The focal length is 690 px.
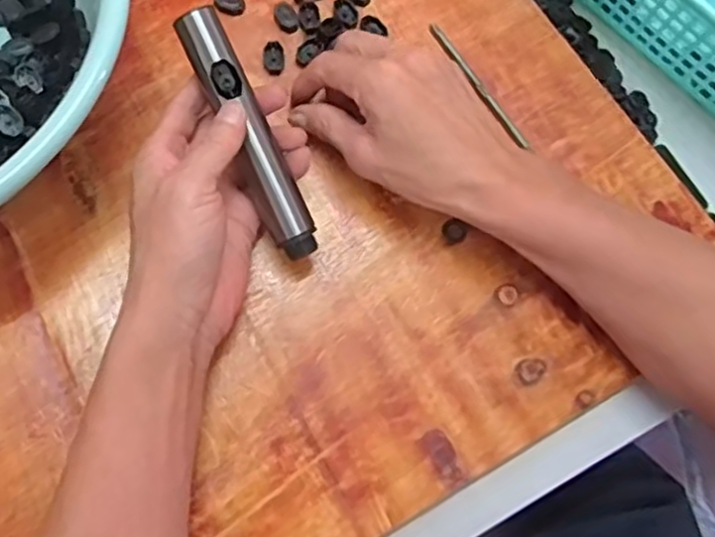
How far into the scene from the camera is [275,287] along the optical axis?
0.415 metres

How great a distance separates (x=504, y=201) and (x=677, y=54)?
19.8 centimetres

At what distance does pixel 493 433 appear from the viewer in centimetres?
41.4

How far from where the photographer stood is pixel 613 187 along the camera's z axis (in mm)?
463

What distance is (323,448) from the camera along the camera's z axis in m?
0.398

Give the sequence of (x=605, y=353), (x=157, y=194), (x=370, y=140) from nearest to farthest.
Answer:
(x=157, y=194), (x=370, y=140), (x=605, y=353)

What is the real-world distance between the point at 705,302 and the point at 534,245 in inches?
3.38

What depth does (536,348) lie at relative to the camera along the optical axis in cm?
42.9

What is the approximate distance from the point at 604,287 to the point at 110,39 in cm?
29.6

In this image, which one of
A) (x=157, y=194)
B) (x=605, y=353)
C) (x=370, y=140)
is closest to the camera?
(x=157, y=194)

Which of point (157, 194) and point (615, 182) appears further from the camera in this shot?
point (615, 182)

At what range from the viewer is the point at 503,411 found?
1.370ft

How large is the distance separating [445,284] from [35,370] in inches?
9.50

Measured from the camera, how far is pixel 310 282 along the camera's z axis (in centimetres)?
41.8

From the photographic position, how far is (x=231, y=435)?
1.283ft

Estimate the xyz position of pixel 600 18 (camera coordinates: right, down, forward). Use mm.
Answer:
(172, -183, 502)

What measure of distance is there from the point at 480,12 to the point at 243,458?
0.332 m

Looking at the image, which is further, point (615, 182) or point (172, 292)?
point (615, 182)

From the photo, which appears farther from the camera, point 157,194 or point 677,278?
point 677,278

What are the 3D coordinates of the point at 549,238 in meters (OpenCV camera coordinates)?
(0.101, -0.020, 0.395)

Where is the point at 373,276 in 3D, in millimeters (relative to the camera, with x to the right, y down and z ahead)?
(7, 2, 425)

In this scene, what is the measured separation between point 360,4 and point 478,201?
6.97 inches

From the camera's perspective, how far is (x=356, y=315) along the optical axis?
1.372 ft
